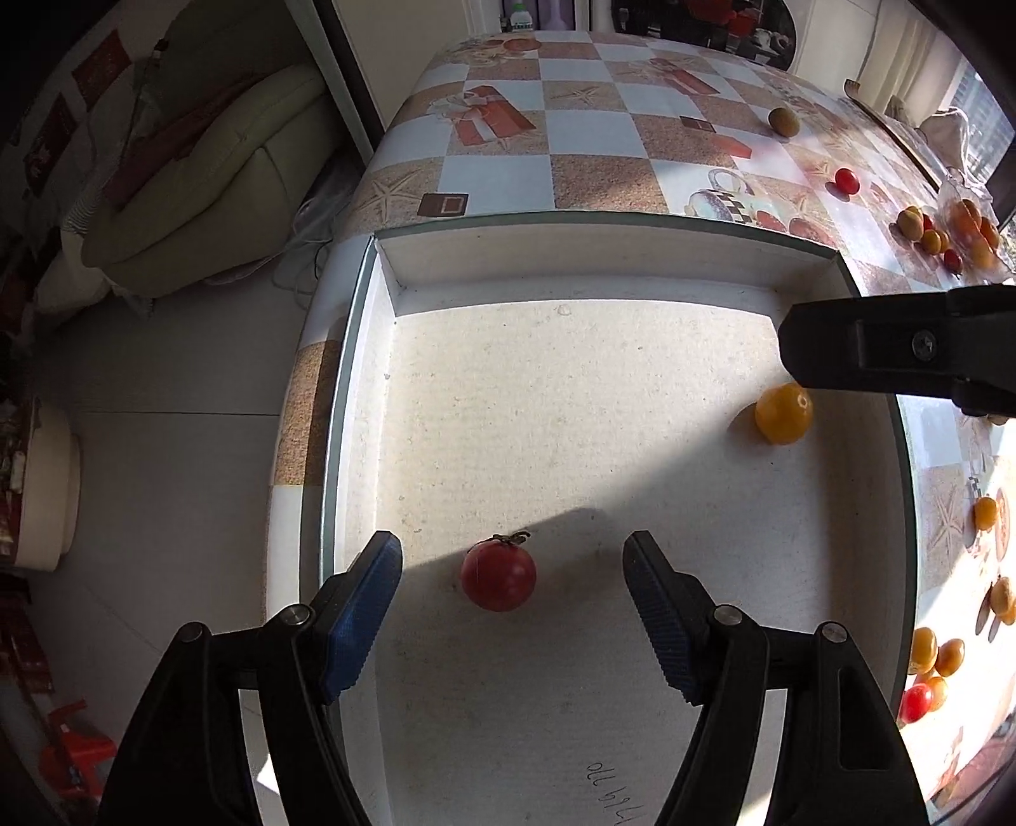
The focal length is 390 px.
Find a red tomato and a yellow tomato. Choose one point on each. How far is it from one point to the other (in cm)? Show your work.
Red tomato: pixel (499, 575), depth: about 11.0 cm
Yellow tomato: pixel (785, 413), depth: about 11.7 cm
Difference across the image: about 11.4 cm
Depth difference = 11.7 - 11.0 = 0.7 cm
Distance = sqrt(difference across the image^2 + depth difference^2) = sqrt(11.4^2 + 0.7^2) = 11.4 cm
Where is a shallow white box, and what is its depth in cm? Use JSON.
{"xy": [591, 255], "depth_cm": 14.9}
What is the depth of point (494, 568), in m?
0.111
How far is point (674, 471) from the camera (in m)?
0.132
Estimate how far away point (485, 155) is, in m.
0.195
